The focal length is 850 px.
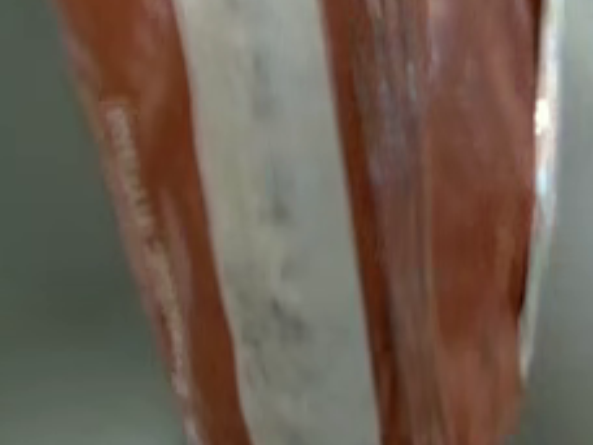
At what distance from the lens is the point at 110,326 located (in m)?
0.142

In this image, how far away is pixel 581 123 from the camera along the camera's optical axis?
177 mm

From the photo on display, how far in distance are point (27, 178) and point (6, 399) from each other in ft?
0.116

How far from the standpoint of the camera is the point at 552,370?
0.170 m

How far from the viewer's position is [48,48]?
0.143 metres

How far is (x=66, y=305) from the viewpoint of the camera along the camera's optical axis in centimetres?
14.0

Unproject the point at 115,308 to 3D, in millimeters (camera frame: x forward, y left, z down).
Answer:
(143, 30, 14)

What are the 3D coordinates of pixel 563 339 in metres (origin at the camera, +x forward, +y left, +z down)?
(0.172, -0.055, 0.024)

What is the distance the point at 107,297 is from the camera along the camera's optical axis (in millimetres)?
143

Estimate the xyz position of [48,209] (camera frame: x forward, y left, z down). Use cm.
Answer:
(14.1, 4.0, -0.2)

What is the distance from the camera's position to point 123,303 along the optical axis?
0.471ft

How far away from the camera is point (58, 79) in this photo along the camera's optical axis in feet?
0.470

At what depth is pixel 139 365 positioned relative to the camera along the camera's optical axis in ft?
0.469
